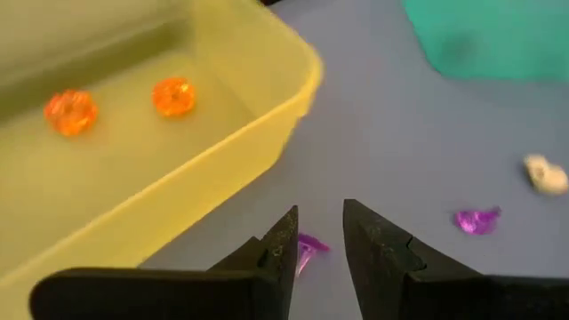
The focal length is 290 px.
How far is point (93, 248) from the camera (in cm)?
8.5
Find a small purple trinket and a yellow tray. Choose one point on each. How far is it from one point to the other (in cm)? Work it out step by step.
Small purple trinket: pixel (475, 221), depth ~ 16.6 cm
Yellow tray: pixel (109, 189), depth ~ 14.8 cm
Difference in the image plane ~ 20.2 cm
Depth difference = 16.6 - 14.8 = 1.8 cm
Straight-line distance = sqrt(difference in the image plane**2 + depth difference**2) = sqrt(20.2**2 + 1.8**2) = 20.3 cm
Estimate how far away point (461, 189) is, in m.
0.178
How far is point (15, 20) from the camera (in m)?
0.133
